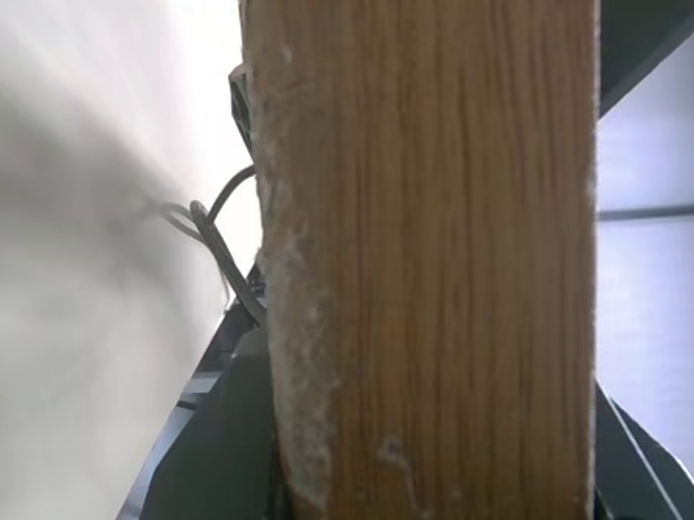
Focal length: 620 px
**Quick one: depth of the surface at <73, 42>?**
209 mm

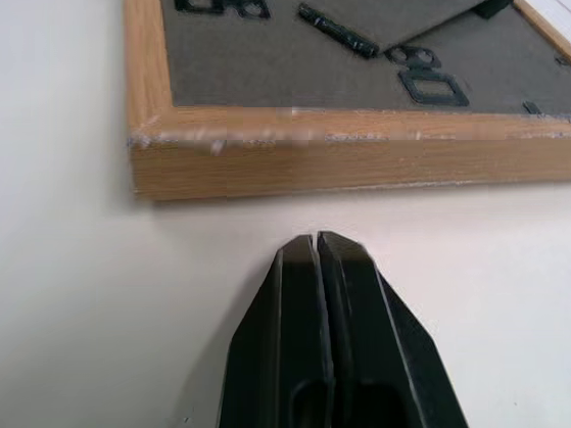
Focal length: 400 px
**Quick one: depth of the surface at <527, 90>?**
137 mm

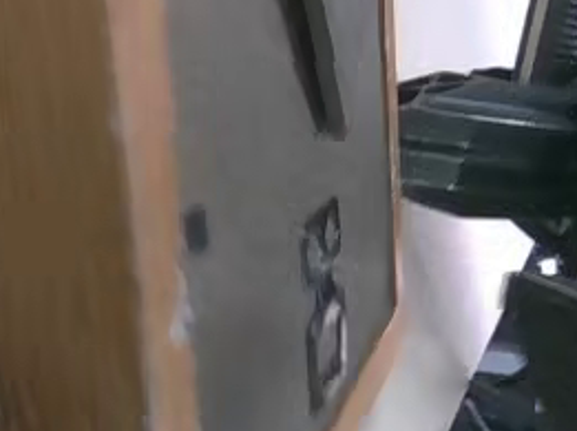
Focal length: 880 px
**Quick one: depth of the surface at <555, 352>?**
95 mm

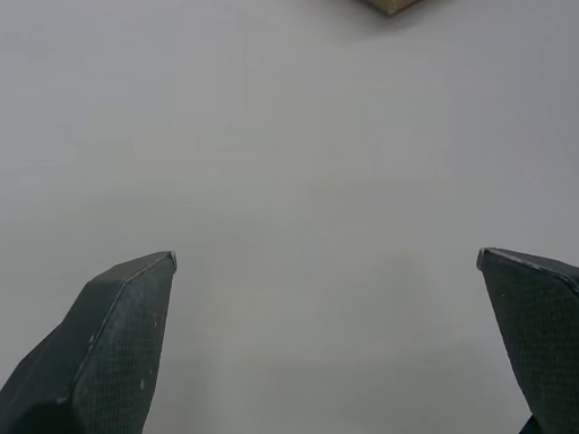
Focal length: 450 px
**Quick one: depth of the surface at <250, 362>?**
109 mm

